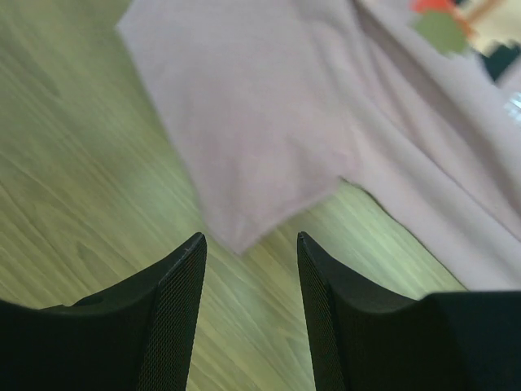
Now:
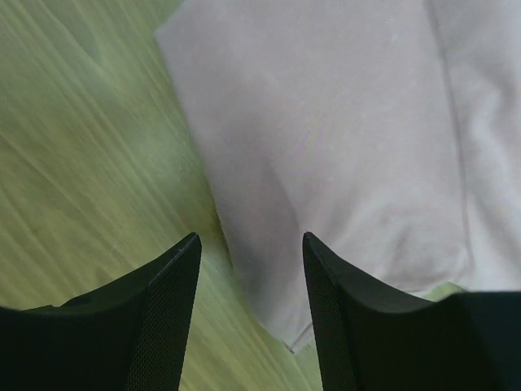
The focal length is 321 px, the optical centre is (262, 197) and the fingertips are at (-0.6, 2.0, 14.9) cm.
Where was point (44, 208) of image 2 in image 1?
[36, 204]
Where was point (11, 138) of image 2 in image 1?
[11, 158]
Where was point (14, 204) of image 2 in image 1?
[16, 204]
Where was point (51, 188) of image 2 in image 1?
[40, 188]
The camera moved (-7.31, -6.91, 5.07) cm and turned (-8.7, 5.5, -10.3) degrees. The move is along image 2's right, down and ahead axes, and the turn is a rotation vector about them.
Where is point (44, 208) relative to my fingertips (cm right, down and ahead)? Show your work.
Same point in image 1: (36, 204)
Lens distortion: small
Without the rotation = (36, 204) rotated by (8.7, -5.5, 10.3) degrees = (-11, 106)
Shift in y = 106 - 208 = -102 px
Pixels from centre = 106 - 197 = -91 px
Depth = (focal length · move down - pixels from centre · move ahead) / shift = (321 · (-6.91) - (-91) · 5.07) / (-102) = (-2218.11 - (-461.37)) / (-102) = -1756.74 / (-102) = 17.2 cm
Right of the camera ≈ -11.9 cm
Down from the camera ≈ 0.6 cm
From the fingertips = (right, down, depth) - fingertips = (-11.9, 0.6, 17.2) - (-0.6, 2.0, 14.9) = (-11.3, -1.4, 2.3) cm
Between the fingers? no
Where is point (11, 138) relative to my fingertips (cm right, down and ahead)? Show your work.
Same point in image 1: (11, 158)
Lens distortion: small
Without the rotation = (11, 158) rotated by (8.7, -5.5, 10.3) degrees = (-38, 48)
Shift in y = 48 - 138 = -90 px
Pixels from centre = 48 - 197 = -149 px
Depth = (focal length · move down - pixels from centre · move ahead) / shift = (321 · (-6.91) - (-149) · 5.07) / (-90) = (-2218.11 - (-755.43)) / (-90) = -1462.68 / (-90) = 16.3 cm
Right of the camera ≈ -13.0 cm
Down from the camera ≈ -3.0 cm
From the fingertips = (right, down, depth) - fingertips = (-13.0, -3.0, 16.3) - (-0.6, 2.0, 14.9) = (-12.4, -5.0, 1.4) cm
Between the fingers? no
